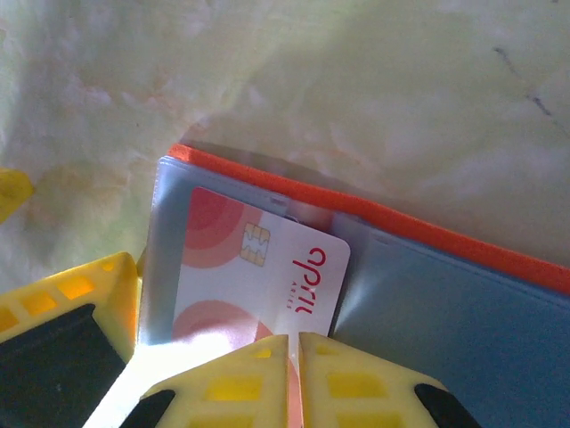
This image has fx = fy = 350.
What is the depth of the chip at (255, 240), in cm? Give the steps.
Actual size: about 1.1 cm
Opposite edges: (251, 261), (258, 226)
Size in pixels = sqrt((258 - 251)^2 + (261 - 226)^2) = 36 px
Distance = focal length * actual size / size in pixels = 350 * 1.1 / 36 = 10.7 cm
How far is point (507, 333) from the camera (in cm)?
7.5
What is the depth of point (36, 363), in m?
0.10
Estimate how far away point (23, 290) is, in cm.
11.1
